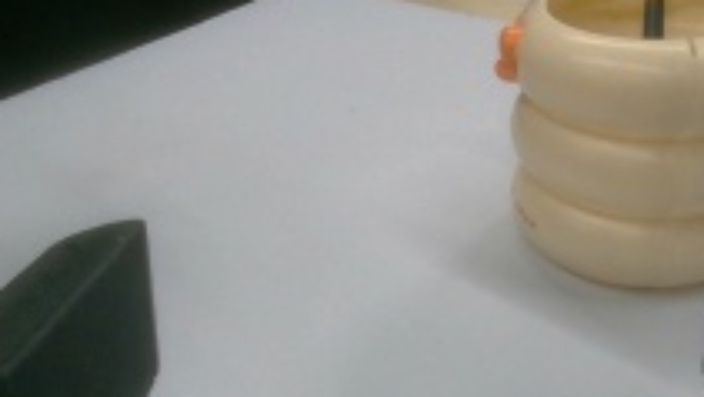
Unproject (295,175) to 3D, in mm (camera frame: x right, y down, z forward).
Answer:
(-30, -12, 385)

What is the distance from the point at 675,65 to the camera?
0.221 metres

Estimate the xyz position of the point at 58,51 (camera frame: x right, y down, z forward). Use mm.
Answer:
(-303, -152, 753)

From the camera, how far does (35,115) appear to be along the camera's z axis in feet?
1.629

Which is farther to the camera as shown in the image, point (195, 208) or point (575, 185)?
point (195, 208)

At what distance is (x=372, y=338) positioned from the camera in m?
0.274

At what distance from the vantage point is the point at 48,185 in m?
0.410

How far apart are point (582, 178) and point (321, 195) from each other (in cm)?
14.7

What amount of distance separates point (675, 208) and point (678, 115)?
0.035 meters

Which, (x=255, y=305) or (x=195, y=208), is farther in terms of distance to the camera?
(x=195, y=208)

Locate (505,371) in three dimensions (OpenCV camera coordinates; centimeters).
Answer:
(5.4, 6.1, 25.1)

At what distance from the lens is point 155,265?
1.096 ft

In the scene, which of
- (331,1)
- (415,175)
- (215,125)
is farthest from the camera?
(331,1)

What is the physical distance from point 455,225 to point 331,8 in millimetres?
327

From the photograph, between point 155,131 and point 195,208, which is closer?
point 195,208

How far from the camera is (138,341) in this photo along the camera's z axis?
0.090m

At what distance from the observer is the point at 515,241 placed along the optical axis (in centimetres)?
31.2

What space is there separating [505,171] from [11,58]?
1.827ft

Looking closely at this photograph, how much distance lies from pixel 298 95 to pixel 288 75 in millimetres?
36

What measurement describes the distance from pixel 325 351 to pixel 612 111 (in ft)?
0.436

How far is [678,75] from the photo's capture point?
0.727 ft

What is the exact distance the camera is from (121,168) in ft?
1.369

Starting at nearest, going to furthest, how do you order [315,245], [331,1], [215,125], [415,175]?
[315,245]
[415,175]
[215,125]
[331,1]
